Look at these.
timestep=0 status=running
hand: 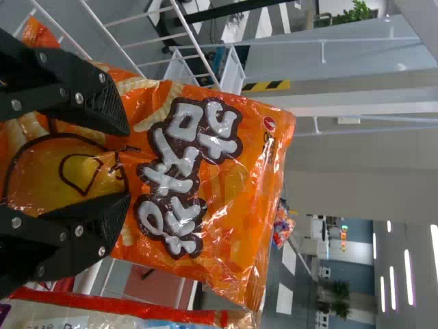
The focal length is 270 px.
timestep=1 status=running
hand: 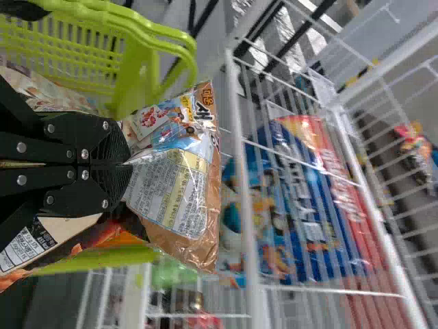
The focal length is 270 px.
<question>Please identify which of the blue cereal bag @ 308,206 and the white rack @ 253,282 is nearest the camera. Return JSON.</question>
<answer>{"answer": "white rack"}</answer>
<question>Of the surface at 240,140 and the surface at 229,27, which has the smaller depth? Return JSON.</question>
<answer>{"answer": "surface at 240,140"}</answer>
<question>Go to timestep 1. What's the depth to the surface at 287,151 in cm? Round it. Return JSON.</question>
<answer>{"answer_cm": 44}</answer>
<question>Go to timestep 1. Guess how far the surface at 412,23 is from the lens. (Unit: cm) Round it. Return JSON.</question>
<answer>{"answer_cm": 167}</answer>
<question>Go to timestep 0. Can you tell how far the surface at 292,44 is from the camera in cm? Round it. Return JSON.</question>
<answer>{"answer_cm": 194}</answer>
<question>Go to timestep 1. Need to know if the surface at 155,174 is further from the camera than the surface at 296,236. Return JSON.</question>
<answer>{"answer": false}</answer>
